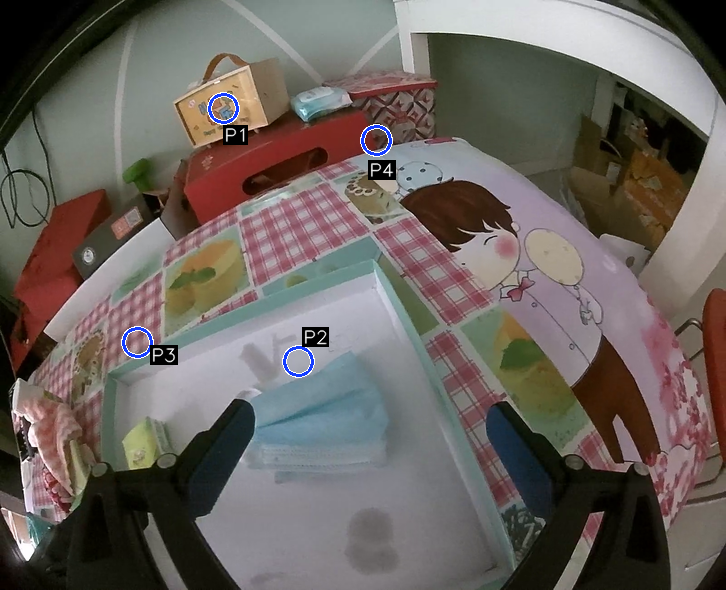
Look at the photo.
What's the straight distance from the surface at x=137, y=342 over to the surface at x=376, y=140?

55.1 centimeters

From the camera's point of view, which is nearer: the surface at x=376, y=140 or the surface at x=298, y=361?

the surface at x=298, y=361

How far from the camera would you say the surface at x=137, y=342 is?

24.1 centimeters

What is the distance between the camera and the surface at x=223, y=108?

35.4 centimeters

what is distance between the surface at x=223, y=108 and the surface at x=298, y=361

50.2 centimeters

